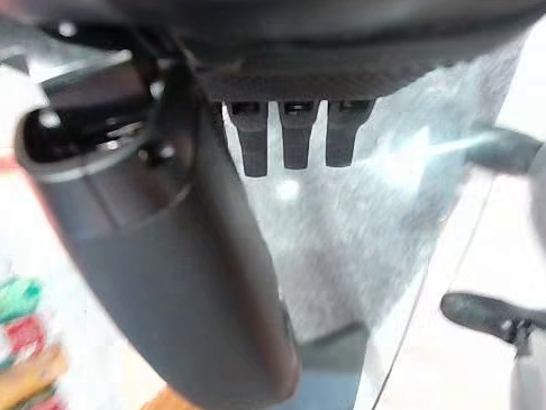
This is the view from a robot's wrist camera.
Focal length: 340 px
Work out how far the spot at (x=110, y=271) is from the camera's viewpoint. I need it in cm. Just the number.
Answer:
6.1
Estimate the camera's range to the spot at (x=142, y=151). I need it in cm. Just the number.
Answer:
5.1
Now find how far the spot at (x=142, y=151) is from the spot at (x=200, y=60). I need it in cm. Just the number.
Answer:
2.1
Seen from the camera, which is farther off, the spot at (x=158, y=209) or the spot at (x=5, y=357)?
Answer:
spot at (x=5, y=357)
